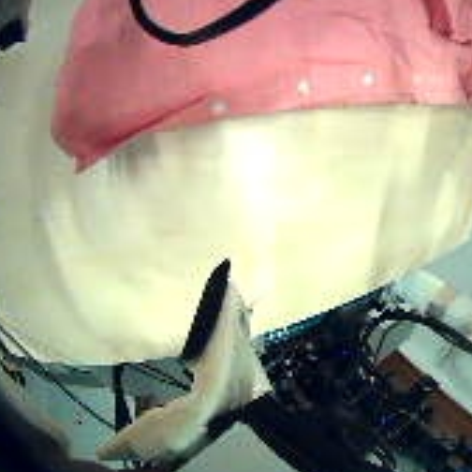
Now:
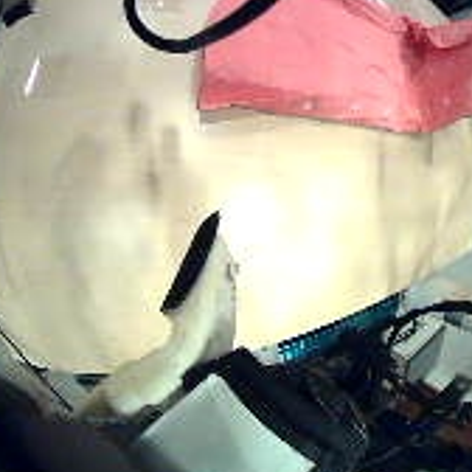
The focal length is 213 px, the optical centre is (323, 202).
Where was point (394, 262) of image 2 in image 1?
[385, 261]
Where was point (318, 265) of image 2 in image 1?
[308, 268]
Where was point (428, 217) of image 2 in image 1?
[427, 217]
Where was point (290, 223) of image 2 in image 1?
[281, 230]
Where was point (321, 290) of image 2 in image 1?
[308, 290]
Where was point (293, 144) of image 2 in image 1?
[291, 144]
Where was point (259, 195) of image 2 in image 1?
[248, 203]
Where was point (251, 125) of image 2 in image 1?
[240, 121]
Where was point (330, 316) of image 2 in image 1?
[314, 311]
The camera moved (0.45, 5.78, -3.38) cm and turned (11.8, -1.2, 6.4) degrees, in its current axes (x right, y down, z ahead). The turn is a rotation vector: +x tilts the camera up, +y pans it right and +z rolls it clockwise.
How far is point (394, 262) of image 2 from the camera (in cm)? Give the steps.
In image 1: (385, 261)
Lens distortion: small
Corrected for the turn = (385, 261) rotated by (-11.8, 1.2, -6.4) degrees = (404, 304)
Shift in y = 304 - 262 = 42 px
Pixels from centre = 304 - 202 = 102 px
Depth = (focal length × move down - pixels from centre × move ahead) / shift = (213 × 5.78 - 102 × (-3.38)) / 42 = (1231.14 - (-344.76)) / 42 = 1575.9 / 42 = 37.5 cm
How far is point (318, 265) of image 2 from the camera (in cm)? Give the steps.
In image 1: (308, 268)
Lens distortion: small
Corrected for the turn = (308, 268) rotated by (-11.8, 1.2, -6.4) degrees = (322, 321)
Shift in y = 321 - 265 = 56 px
Pixels from centre = 321 - 202 = 119 px
Depth = (focal length × move down - pixels from centre × move ahead) / shift = (213 × 5.78 - 119 × (-3.38)) / 56 = (1231.14 - (-402.22)) / 56 = 1633.36 / 56 = 29.2 cm
